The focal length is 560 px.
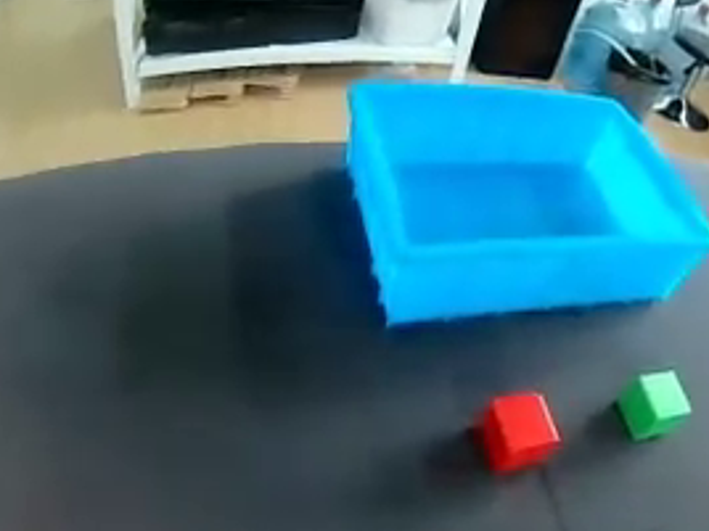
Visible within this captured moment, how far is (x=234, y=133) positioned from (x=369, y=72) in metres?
0.57

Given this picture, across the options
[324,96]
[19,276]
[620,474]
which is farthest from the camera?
[324,96]

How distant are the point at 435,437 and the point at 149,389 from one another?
0.536 feet

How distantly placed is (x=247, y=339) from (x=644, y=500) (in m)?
0.25

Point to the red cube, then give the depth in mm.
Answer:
(517, 429), 263 mm

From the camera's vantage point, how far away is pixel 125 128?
162.2 centimetres

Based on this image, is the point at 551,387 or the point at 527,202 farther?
the point at 527,202

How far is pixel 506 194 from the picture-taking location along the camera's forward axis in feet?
1.38

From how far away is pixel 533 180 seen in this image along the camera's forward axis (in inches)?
17.13

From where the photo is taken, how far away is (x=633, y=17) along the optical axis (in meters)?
1.84

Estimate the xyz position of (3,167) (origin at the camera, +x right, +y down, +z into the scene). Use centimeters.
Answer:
(-111.3, -35.3, 149.2)

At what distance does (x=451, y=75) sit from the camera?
1.86m

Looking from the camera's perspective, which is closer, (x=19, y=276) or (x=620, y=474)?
(x=620, y=474)

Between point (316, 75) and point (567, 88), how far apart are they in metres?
0.97

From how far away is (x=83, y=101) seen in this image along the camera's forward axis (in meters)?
1.73

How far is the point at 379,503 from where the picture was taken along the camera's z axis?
261 mm

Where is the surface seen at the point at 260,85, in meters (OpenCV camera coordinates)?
(-0.327, -0.603, 1.783)

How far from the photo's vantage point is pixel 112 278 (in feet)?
1.14
